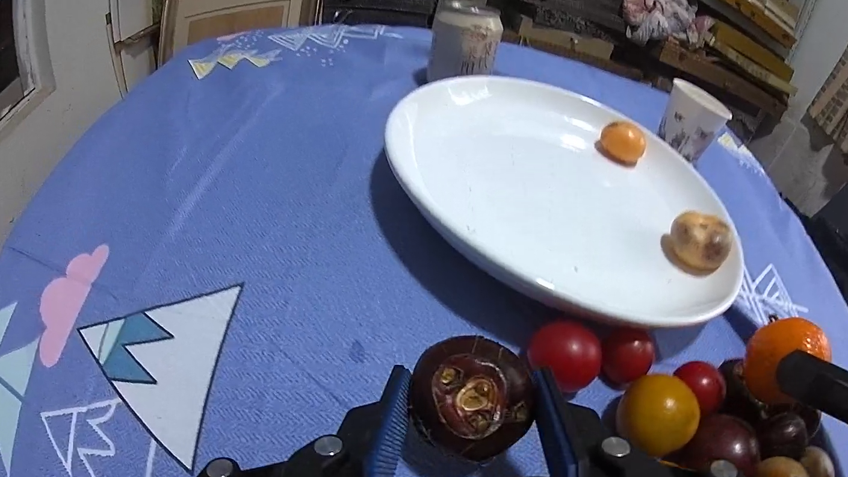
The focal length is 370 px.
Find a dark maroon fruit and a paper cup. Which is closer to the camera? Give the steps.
Dark maroon fruit: at (470, 392), depth ≈ 10.6 cm
Paper cup: at (694, 115), depth ≈ 28.6 cm
Comparison: 10.6 < 28.6
Closer: dark maroon fruit
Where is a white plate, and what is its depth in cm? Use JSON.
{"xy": [501, 164], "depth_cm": 24.6}
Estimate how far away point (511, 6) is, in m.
1.040
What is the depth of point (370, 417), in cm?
9.2
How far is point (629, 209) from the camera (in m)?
0.250
